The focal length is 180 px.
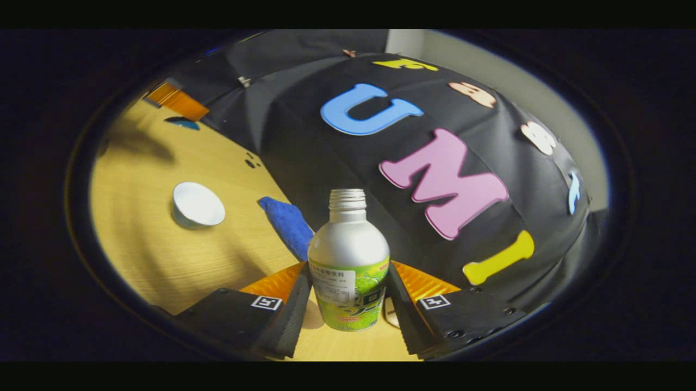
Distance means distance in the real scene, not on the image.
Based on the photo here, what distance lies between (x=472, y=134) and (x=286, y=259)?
2.258 feet

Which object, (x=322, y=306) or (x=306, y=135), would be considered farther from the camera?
(x=306, y=135)

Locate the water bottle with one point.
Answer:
(348, 260)

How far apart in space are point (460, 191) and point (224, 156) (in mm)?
689

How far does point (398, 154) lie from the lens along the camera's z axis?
0.505 meters

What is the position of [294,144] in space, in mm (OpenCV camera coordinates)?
(-195, -226, 579)

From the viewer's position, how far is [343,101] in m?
0.530

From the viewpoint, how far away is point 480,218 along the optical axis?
436mm

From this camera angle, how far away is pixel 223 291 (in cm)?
6.5

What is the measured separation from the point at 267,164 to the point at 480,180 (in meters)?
0.764

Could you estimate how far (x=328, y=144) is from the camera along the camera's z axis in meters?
0.542

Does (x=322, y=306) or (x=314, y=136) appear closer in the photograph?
(x=322, y=306)

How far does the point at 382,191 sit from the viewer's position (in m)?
0.522

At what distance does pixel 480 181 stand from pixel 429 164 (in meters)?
0.191

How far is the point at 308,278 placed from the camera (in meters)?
0.119

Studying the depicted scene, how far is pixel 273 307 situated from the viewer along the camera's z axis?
0.064 metres

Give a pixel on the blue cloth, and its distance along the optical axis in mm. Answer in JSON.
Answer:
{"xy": [287, 222], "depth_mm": 390}

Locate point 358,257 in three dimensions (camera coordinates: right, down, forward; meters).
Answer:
(0.006, 0.041, 0.105)

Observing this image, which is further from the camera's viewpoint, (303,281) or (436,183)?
(436,183)

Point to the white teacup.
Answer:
[198, 205]
